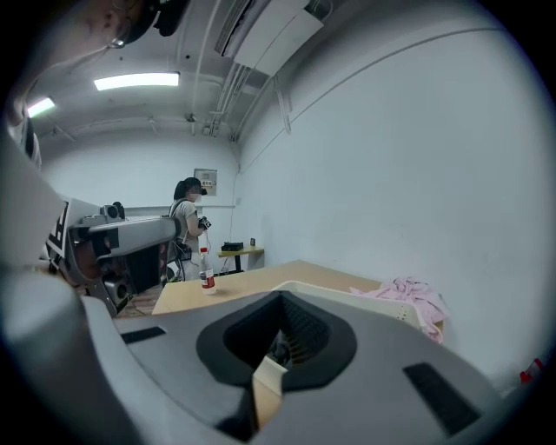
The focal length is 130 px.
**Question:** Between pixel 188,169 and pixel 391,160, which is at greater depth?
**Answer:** Pixel 188,169 is farther.

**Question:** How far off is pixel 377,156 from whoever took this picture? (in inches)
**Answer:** Roughly 23.8 inches from the viewpoint.

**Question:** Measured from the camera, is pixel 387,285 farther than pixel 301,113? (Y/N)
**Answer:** N

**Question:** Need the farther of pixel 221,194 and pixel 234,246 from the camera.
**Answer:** My answer is pixel 221,194.

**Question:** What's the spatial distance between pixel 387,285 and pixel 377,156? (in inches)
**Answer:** Around 26.7 inches.

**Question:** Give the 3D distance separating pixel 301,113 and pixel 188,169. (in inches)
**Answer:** My estimate is 93.1 inches.

